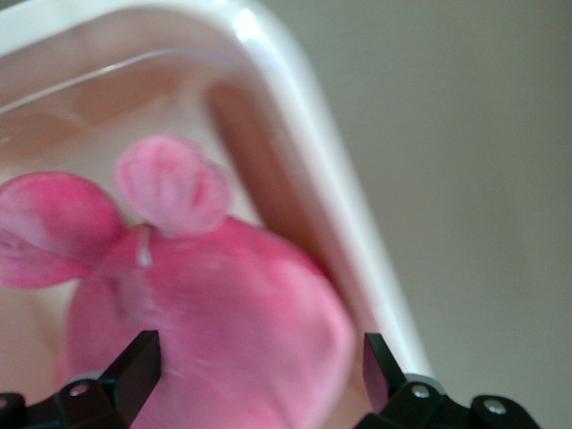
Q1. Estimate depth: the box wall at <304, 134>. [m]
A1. 0.278 m.

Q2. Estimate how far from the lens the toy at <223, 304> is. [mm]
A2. 166 mm.

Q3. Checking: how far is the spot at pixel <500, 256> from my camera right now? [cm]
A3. 34.4 cm.

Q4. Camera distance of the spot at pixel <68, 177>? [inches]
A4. 6.8 in.

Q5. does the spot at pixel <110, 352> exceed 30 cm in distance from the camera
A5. No.

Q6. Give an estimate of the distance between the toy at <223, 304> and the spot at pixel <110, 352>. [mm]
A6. 55 mm.

